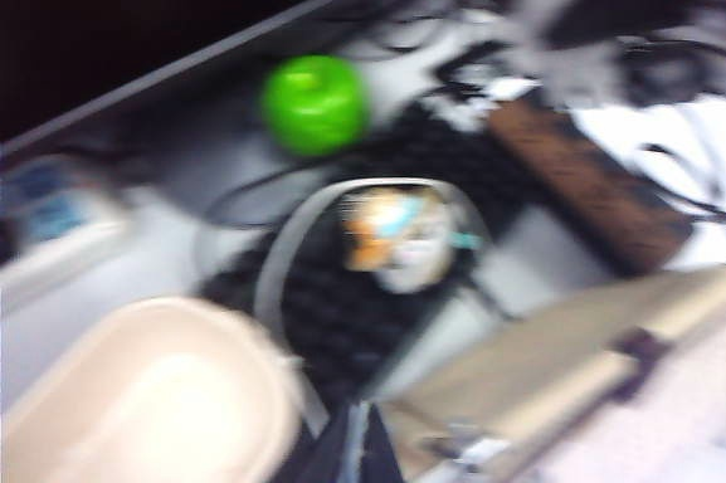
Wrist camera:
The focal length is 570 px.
Give your best guess for how wide the green apple @ x=315, y=103 is.
83 millimeters
What's the z-distance of the green apple @ x=315, y=103 from the camera?
433 millimeters
